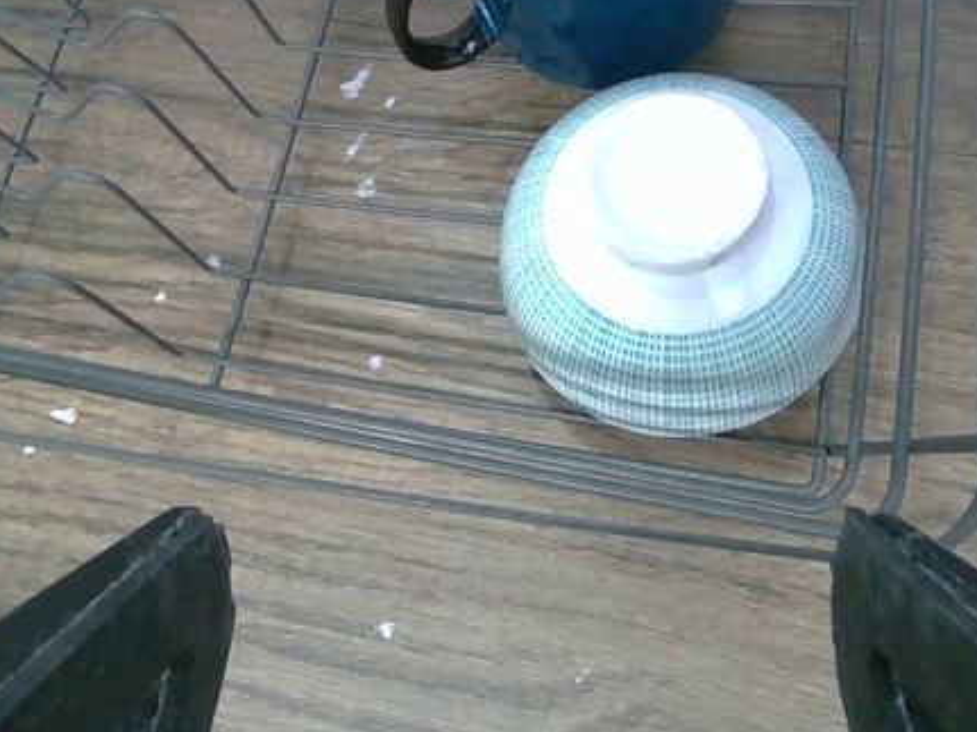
<question>Looking at this image, if the gripper moves 7 in forward, will the fingertips travel beyond the bowl at 681,257? Yes or no?</question>
<answer>yes</answer>
<question>Would the bowl at 681,257 need to be moved right to sit directly in line with the unmoving gripper? Yes or no?</question>
<answer>no</answer>
